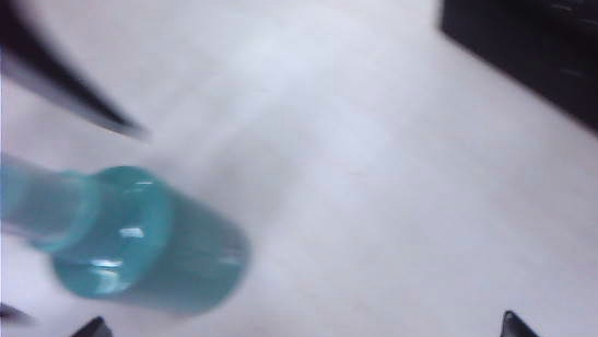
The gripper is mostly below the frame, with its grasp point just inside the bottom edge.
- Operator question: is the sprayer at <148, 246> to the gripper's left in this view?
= Yes.
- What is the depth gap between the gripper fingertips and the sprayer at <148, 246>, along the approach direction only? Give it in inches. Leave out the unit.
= 2.4
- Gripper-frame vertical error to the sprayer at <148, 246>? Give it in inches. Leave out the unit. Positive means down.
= 1.7
